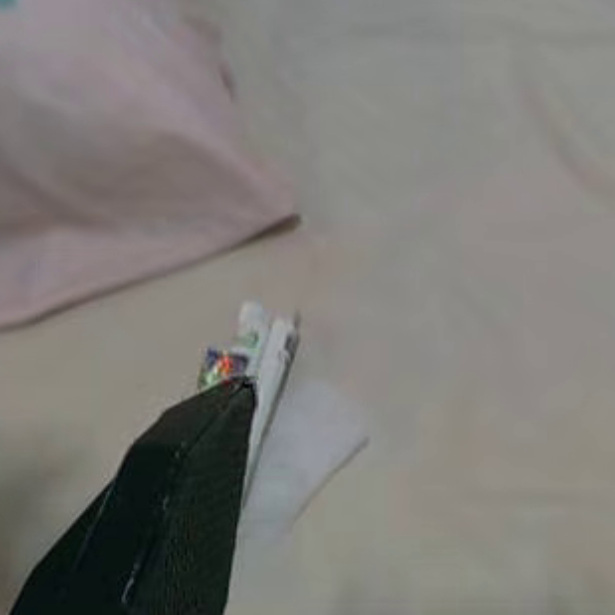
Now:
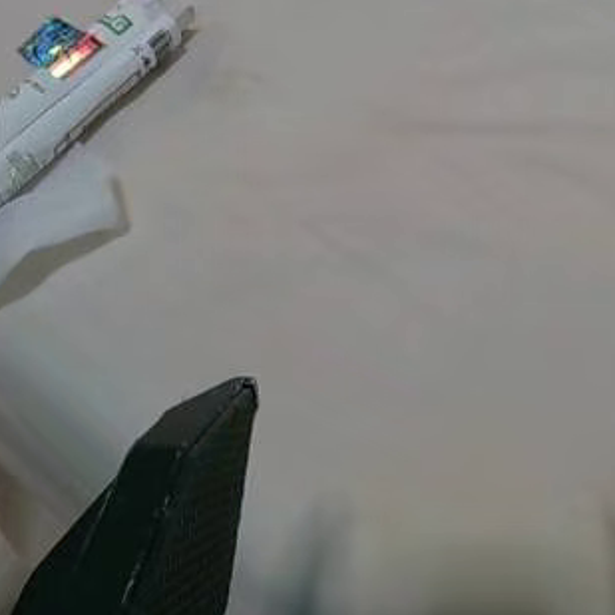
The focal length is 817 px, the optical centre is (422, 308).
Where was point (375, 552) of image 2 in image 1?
out of view
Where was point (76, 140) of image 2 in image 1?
hidden
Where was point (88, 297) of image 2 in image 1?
out of view
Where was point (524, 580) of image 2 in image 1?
out of view
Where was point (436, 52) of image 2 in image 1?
[465, 412]
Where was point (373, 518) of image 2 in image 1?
out of view
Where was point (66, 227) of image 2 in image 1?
hidden
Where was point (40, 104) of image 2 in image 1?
hidden
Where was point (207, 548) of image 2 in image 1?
on the gripper
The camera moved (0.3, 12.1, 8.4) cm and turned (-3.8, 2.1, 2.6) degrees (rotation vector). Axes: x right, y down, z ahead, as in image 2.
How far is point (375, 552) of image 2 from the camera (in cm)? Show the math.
Match in image 1: out of view, so can't triangulate
Depth by eye ≈ 21.2 cm
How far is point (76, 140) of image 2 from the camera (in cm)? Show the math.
Match in image 1: hidden, so can't triangulate
Depth by eye ≈ 28.9 cm
